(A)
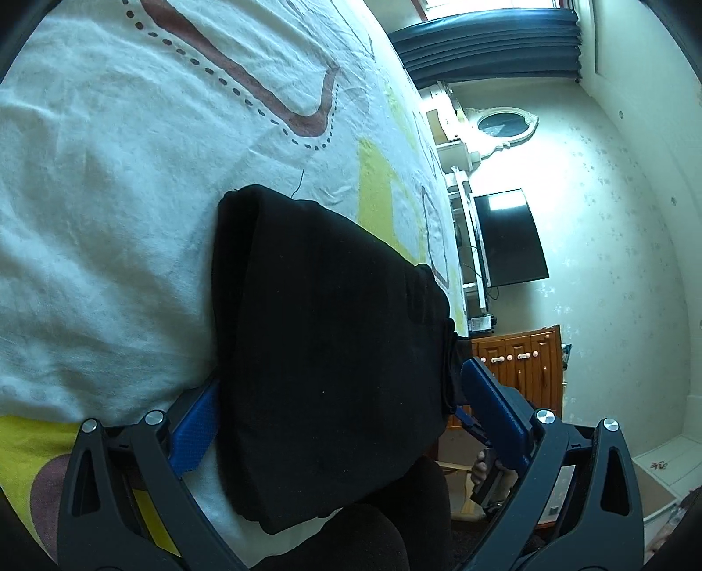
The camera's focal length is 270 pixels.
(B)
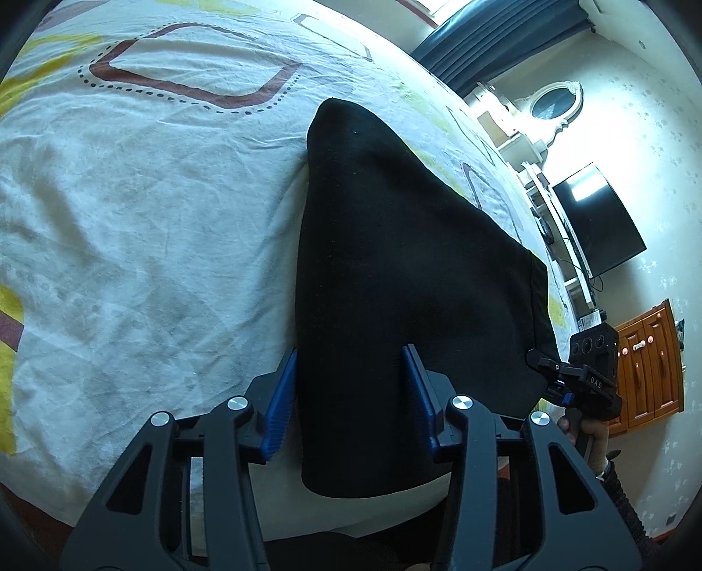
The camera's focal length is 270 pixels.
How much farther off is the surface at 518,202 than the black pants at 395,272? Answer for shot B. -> About 625 mm.
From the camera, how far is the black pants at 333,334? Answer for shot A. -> About 135 mm.
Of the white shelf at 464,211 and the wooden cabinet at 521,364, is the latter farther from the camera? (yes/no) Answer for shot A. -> No.
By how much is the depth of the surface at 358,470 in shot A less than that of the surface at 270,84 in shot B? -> 79 mm.
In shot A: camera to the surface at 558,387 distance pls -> About 1297 mm.
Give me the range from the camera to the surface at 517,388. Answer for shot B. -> About 183 mm.
